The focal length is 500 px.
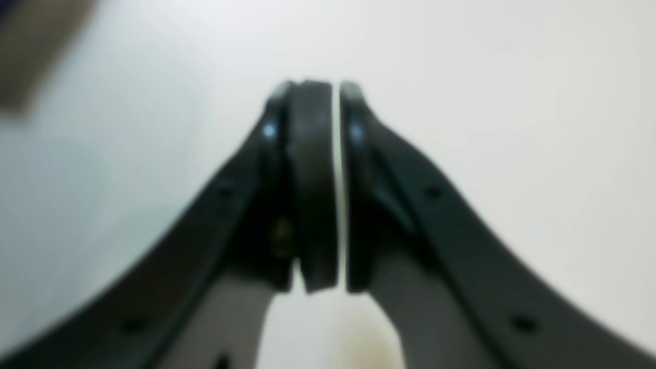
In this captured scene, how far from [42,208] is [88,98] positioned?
0.040 m

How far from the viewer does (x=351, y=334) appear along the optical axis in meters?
0.178

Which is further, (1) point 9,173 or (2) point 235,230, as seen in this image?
(1) point 9,173

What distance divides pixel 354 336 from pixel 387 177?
0.343 ft

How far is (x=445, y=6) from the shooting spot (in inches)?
7.48

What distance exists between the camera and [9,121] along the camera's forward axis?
0.166 metres

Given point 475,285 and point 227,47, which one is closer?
point 475,285

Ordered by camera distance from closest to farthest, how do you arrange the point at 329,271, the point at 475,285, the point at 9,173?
the point at 475,285, the point at 329,271, the point at 9,173

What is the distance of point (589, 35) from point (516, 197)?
0.075 m

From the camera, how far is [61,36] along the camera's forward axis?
6.68 inches

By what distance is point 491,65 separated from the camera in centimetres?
19.1

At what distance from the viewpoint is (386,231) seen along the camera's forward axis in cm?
8.8

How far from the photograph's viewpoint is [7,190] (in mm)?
164

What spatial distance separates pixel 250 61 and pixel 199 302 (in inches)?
5.09

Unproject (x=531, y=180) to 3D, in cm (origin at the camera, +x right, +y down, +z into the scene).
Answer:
(7.8, -0.2, 19.0)

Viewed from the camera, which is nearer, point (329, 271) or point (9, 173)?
point (329, 271)

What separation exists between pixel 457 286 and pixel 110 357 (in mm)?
41

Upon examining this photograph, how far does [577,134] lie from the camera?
0.636 feet

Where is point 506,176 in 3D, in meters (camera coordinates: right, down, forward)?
(0.068, -0.003, 0.189)

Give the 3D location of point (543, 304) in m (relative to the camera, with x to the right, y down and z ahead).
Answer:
(0.027, 0.015, 0.062)

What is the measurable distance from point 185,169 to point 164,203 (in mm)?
14

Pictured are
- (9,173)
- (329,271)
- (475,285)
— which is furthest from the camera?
(9,173)

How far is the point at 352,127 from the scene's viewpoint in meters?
0.096
